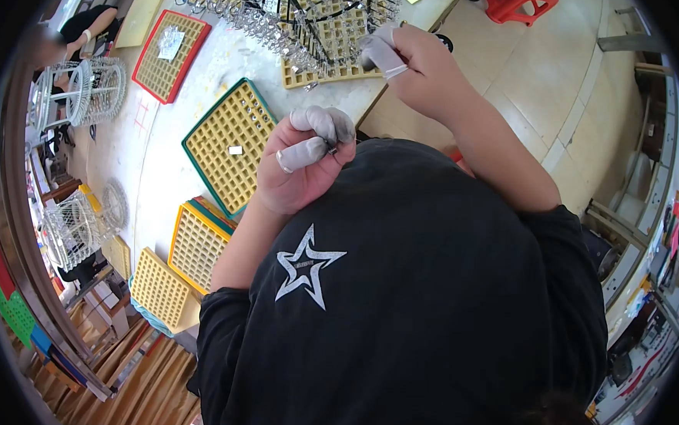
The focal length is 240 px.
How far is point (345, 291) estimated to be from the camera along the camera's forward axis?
17.5 cm

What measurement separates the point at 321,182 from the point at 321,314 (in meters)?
0.123

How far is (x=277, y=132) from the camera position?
19.7 cm

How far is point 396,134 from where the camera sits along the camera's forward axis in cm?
121.6

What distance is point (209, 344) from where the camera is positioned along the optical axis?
20.6cm

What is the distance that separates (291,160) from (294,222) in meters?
0.076

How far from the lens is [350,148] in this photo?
6.99 inches

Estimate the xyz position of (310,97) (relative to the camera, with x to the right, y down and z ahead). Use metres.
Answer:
(-0.068, -0.266, 0.499)

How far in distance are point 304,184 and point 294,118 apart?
0.066 m

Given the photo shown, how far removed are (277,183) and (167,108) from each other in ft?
2.183

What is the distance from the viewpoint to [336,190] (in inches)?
9.75

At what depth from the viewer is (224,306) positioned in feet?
0.822

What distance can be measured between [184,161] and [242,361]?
638 millimetres

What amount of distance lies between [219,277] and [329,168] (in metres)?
0.209

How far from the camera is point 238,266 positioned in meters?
0.261

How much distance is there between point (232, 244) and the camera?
27.3 centimetres

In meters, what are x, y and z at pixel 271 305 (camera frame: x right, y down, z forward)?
(-0.059, 0.080, 0.188)

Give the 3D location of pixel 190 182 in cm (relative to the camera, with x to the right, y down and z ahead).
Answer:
(-46.2, -9.3, 62.3)
